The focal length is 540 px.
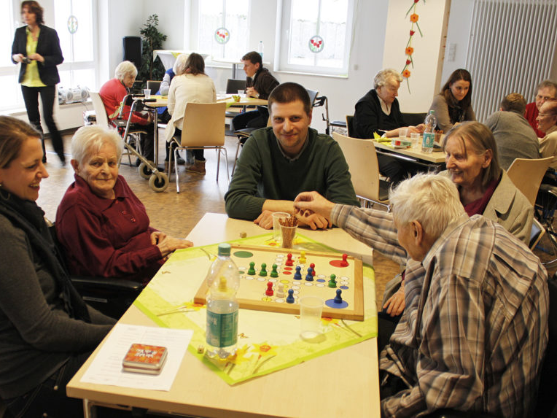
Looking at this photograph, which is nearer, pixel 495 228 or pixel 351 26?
pixel 495 228

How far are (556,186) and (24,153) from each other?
385cm

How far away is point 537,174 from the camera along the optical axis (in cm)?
371

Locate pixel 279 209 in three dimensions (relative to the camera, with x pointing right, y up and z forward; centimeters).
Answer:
(0, 0, 244)

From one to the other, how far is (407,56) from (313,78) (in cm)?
208

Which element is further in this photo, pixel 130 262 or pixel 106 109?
pixel 106 109

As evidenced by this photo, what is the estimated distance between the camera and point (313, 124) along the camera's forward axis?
905 centimetres

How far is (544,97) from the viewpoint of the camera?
5088mm

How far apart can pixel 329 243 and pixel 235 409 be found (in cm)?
115

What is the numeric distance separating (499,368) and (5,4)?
7.42 meters

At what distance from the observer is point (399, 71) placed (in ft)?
23.3

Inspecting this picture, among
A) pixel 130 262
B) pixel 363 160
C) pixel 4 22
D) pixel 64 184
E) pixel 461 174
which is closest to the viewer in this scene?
pixel 130 262

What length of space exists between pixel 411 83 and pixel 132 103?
356 cm

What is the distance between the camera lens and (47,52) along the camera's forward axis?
5987 millimetres

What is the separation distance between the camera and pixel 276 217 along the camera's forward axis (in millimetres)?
2207

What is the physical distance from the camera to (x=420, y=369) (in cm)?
145

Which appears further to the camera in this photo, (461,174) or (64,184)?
(64,184)

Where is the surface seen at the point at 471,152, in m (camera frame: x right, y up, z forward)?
(0.88, 0.26, 2.54)

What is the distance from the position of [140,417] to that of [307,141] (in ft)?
5.31

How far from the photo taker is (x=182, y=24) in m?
9.29

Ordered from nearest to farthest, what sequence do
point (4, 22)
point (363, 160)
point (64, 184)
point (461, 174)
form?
point (461, 174)
point (363, 160)
point (64, 184)
point (4, 22)

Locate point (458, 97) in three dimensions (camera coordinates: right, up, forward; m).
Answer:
(1.61, 1.00, 4.96)

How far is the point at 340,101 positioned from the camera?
8.67 metres
